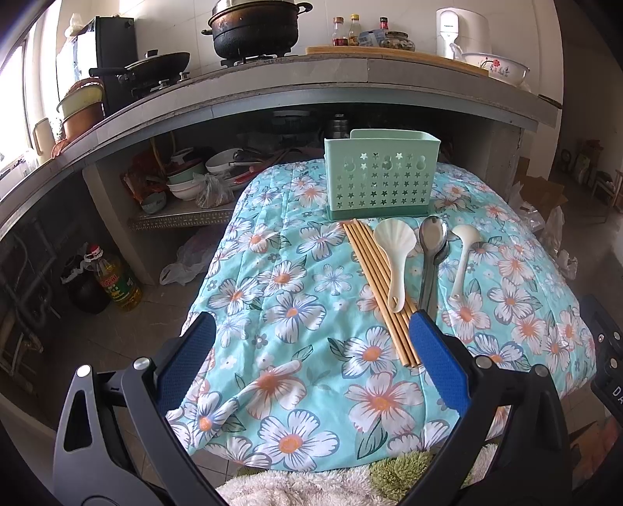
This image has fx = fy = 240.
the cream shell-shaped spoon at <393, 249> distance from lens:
33.1cm
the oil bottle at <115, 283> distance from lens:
77.0cm
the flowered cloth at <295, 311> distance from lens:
26.0cm
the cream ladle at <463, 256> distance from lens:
29.4cm
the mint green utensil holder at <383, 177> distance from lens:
35.1cm
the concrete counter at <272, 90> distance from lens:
42.1cm
